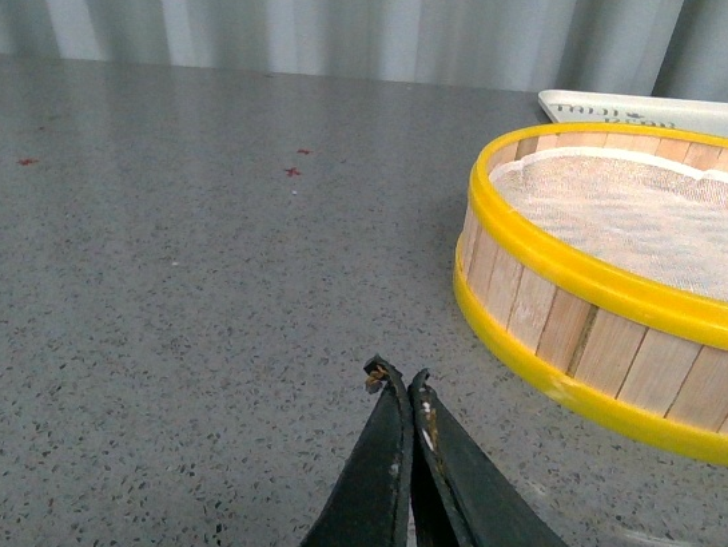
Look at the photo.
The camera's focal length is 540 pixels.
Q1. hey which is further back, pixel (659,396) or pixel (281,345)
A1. pixel (281,345)

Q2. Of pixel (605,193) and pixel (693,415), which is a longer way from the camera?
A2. pixel (605,193)

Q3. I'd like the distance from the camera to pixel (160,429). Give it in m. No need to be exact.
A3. 0.20

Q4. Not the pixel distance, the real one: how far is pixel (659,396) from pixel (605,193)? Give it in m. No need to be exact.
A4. 0.19

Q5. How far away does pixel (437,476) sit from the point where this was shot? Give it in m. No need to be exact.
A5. 0.07

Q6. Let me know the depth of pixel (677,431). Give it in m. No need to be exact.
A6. 0.20

